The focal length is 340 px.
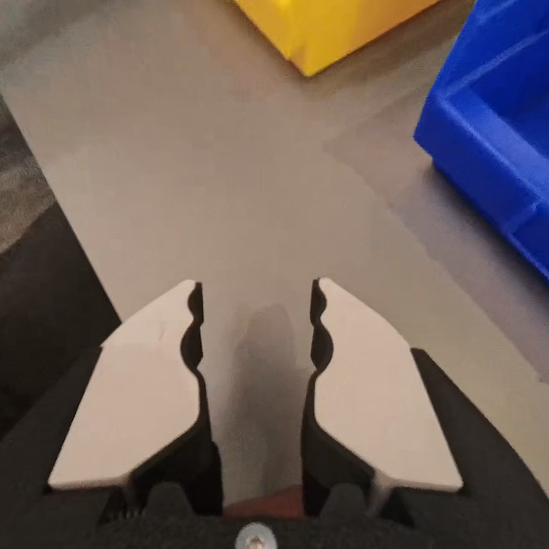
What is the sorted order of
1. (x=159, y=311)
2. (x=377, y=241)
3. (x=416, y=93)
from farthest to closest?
(x=416, y=93)
(x=377, y=241)
(x=159, y=311)

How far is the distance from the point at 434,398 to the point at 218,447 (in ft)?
0.38

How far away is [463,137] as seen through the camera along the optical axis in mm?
156

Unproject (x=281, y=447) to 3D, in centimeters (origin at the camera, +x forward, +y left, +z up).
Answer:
(15.5, -0.3, -8.3)

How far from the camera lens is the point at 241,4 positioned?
222 millimetres

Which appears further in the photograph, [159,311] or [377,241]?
[377,241]

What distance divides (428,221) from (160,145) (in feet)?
0.54

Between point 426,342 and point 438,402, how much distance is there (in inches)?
4.06

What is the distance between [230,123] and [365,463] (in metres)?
0.21

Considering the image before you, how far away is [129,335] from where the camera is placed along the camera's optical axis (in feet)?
0.30

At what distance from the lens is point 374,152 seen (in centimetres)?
21.1

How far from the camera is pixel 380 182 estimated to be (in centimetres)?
20.4

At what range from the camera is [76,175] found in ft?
0.70

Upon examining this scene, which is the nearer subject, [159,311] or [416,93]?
[159,311]

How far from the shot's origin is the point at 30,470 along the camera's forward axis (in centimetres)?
5.7

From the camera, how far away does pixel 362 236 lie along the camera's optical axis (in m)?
0.19

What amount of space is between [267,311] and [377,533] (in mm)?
135

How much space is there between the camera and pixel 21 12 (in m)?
0.27

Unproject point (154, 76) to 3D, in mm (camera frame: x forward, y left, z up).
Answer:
(238, 80, 128)

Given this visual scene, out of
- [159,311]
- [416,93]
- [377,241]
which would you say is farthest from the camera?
[416,93]

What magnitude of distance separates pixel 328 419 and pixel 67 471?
5.1 centimetres

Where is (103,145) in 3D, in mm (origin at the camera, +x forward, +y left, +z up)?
(221, 108, 79)
